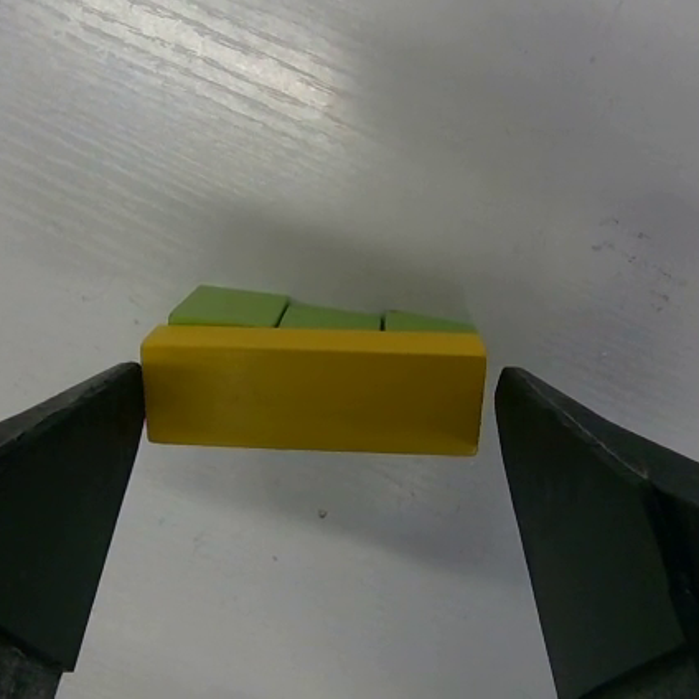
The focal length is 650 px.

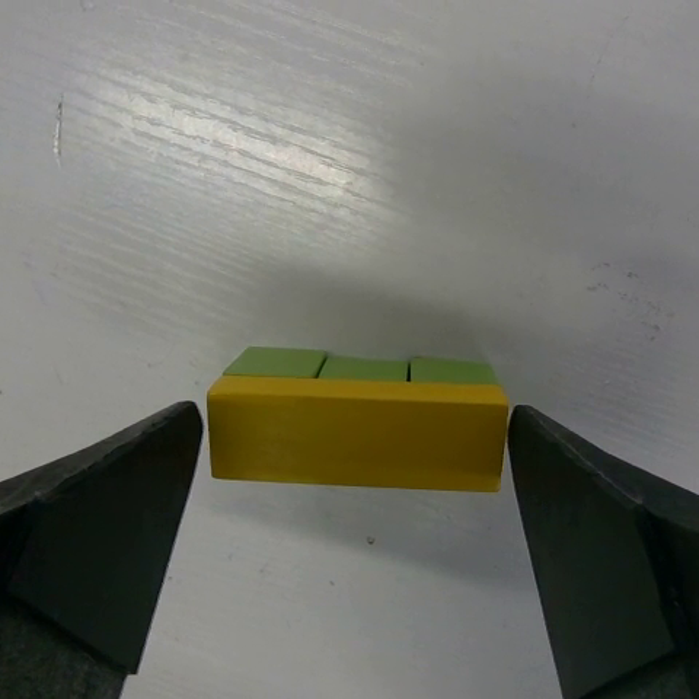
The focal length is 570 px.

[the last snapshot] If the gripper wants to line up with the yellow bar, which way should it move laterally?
left
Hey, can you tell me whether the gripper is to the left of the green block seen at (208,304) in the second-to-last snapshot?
no
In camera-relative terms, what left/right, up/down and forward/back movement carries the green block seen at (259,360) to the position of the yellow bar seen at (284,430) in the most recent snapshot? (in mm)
11 mm right, 17 mm down, 22 mm back
